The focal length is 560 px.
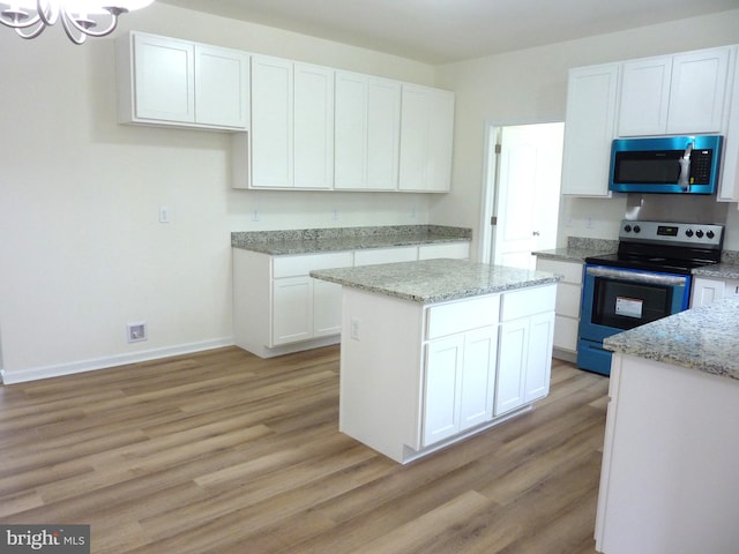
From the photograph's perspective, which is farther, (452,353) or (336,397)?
(336,397)

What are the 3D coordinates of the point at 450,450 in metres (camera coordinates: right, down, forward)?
(0.43, 0.93, 3.00)

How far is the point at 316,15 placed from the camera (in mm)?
4262

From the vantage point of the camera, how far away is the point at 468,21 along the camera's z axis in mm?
4328

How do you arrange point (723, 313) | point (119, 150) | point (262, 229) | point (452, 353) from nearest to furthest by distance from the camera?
point (723, 313) < point (452, 353) < point (119, 150) < point (262, 229)

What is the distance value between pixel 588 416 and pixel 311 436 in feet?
5.64

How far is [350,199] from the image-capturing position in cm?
542

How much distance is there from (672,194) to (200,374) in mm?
3735

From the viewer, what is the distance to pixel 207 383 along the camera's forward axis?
3.86 m

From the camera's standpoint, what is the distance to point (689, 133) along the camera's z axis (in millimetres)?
3877

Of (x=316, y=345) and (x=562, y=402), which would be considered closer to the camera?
(x=562, y=402)

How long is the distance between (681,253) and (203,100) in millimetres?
3640

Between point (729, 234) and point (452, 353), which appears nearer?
point (452, 353)

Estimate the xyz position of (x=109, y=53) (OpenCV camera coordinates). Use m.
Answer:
(-1.79, -1.53, 3.85)

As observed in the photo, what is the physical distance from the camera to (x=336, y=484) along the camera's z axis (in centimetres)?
263

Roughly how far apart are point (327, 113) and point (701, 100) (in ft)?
9.08

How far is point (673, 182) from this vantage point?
392 centimetres

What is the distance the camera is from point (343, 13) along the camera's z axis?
4188 mm

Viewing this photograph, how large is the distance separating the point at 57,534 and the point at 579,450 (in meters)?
2.50

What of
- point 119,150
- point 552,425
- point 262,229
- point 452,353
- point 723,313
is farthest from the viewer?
point 262,229

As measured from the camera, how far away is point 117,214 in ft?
13.2

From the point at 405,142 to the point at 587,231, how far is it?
72.8 inches

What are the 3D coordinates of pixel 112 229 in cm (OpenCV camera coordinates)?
(-183, -34, 401)
